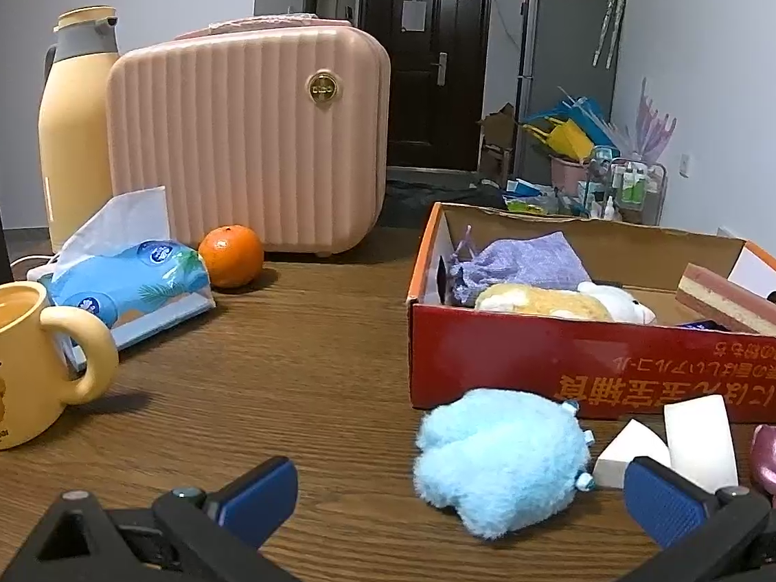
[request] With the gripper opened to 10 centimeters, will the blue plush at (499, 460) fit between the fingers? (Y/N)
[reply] Y
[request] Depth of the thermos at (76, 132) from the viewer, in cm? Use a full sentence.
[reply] Relative to the camera, the thermos at (76, 132) sits at a depth of 43.9 centimeters.
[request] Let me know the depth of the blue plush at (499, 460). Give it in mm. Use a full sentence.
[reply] The z-distance from the camera to the blue plush at (499, 460) is 228 millimeters.
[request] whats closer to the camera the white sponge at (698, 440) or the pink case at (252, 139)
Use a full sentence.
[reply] Out of the white sponge at (698, 440) and the pink case at (252, 139), closest to the camera is the white sponge.
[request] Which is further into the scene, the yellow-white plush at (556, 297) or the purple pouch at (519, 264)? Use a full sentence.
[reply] Of the yellow-white plush at (556, 297) and the purple pouch at (519, 264), the more distant from the viewpoint is the purple pouch.
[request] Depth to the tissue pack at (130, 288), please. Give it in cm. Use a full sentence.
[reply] The distance between the lens and the tissue pack at (130, 288) is 33.0 centimeters.
